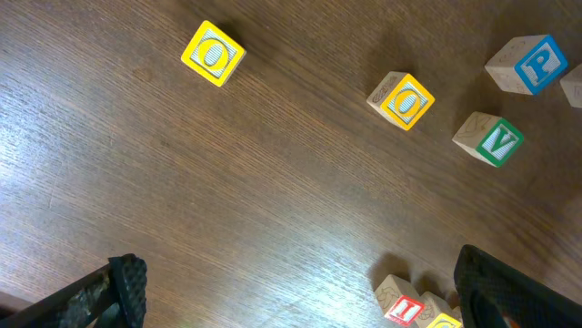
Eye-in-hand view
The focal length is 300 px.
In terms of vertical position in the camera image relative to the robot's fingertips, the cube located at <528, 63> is further up.
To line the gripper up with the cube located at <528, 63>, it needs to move 17.1 cm to the right.
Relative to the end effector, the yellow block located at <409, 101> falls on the right.
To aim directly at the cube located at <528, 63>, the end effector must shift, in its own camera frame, up.
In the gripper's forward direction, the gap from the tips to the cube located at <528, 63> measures 15.1 cm.
